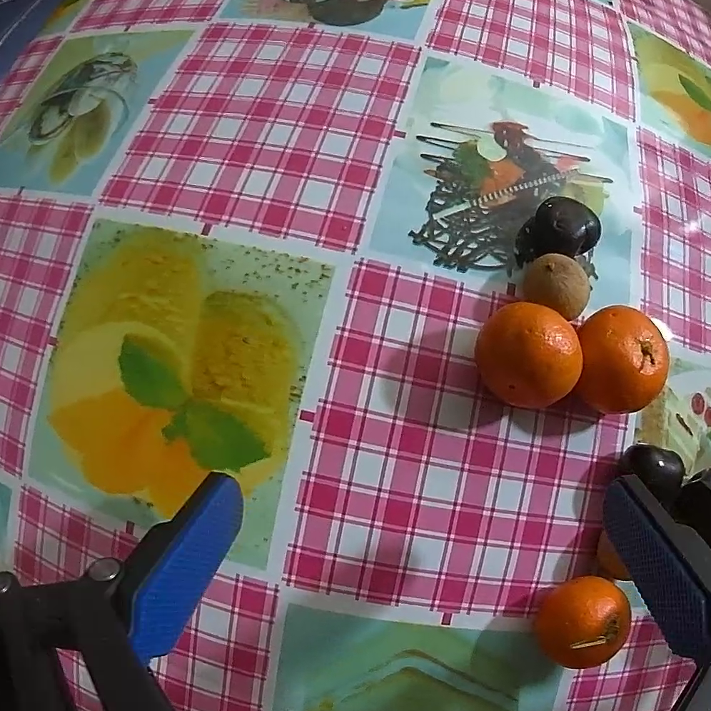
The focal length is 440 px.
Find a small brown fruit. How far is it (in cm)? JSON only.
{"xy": [557, 281], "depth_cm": 15.0}
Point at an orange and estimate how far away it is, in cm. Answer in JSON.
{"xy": [529, 358], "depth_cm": 13.2}
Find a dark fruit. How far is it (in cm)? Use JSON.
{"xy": [660, 468], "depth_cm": 14.3}
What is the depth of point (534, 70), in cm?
19.6
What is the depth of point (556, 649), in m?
0.122
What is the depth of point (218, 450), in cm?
14.1
